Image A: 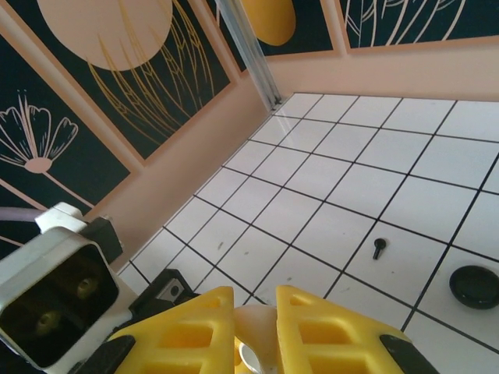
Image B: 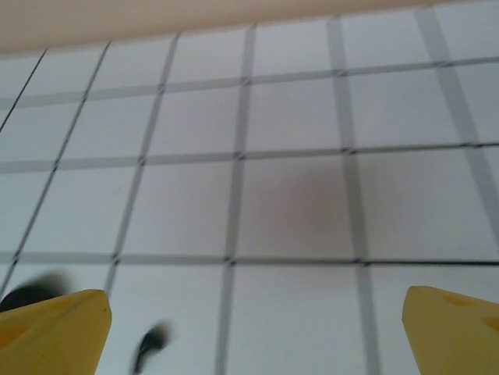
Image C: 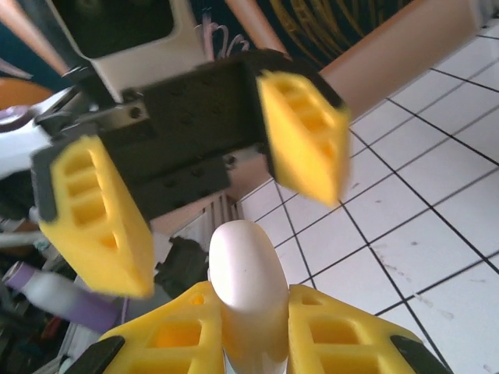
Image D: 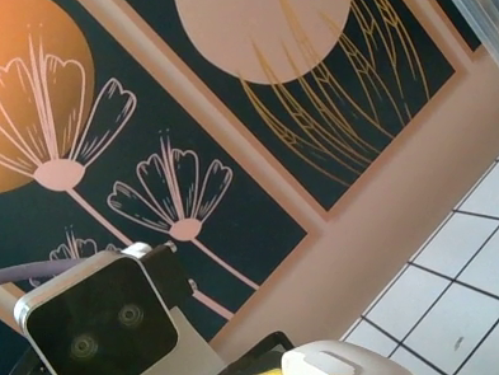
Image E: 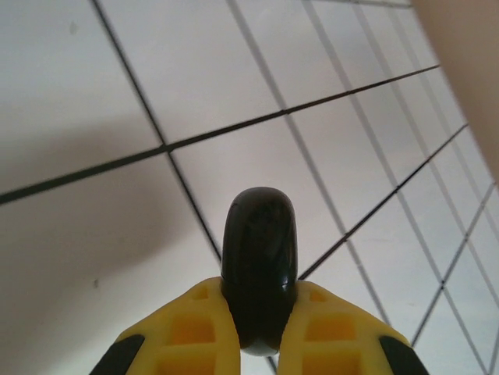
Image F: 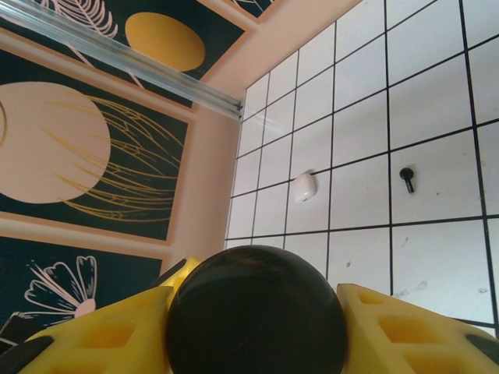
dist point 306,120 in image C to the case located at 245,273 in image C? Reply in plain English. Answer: The distance of point 306,120 in image C from the case located at 245,273 in image C is about 0.068 meters.
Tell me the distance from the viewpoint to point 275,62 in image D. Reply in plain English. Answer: Point 275,62 in image D sits 0.710 meters from the camera.
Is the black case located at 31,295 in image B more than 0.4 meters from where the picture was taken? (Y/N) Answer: N
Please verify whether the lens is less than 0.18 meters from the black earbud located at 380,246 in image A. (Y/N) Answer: N
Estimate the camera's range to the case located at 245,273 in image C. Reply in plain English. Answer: From where the picture was taken, the case located at 245,273 in image C is about 0.081 meters away.
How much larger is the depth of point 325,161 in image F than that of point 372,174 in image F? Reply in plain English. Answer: From the camera, point 325,161 in image F is more distant than point 372,174 in image F by 0.082 meters.
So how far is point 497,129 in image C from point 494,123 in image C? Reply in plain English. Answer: Taking depth into account, point 497,129 in image C and point 494,123 in image C are 0.016 meters apart.
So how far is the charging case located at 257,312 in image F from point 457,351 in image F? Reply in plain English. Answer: The segment joining the charging case located at 257,312 in image F and point 457,351 in image F has a length of 0.041 meters.
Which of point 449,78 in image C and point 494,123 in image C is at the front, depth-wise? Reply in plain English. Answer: From the camera's viewpoint, the closer of point 449,78 in image C and point 494,123 in image C is point 494,123 in image C.
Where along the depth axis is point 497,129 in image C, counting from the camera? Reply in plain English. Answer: The depth of point 497,129 in image C is 0.443 meters.
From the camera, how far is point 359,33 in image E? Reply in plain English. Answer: The range from the camera to point 359,33 in image E is 0.332 meters.
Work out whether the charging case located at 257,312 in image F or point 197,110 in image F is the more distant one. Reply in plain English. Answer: Ranking the charging case located at 257,312 in image F and point 197,110 in image F by depth, the farther comes out as point 197,110 in image F.
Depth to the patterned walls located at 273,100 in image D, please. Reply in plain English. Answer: Measured from the camera, the patterned walls located at 273,100 in image D is 0.712 meters away.
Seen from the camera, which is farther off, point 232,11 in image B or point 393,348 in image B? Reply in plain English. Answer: Comparing how far point 232,11 in image B and point 393,348 in image B are from the camera, the farther is point 232,11 in image B.
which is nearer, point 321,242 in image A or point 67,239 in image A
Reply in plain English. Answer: Of point 321,242 in image A and point 67,239 in image A, the shallower in depth is point 67,239 in image A.
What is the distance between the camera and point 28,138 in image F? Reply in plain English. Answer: The scene depth at point 28,138 in image F is 0.596 meters.
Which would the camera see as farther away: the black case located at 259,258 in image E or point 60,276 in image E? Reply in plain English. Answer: Checking the black case located at 259,258 in image E against point 60,276 in image E, the farther from the camera turns out to be point 60,276 in image E.
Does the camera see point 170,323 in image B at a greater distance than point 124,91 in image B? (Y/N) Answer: N
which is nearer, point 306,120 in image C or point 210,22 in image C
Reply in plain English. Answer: Of point 306,120 in image C and point 210,22 in image C, the shallower in depth is point 306,120 in image C.
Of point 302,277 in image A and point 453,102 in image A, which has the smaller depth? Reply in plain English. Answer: Between point 302,277 in image A and point 453,102 in image A, the one more in the foreground is point 302,277 in image A.
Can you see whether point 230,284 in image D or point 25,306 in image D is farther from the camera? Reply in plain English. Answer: Of the two, point 230,284 in image D and point 25,306 in image D, the farther is point 230,284 in image D.
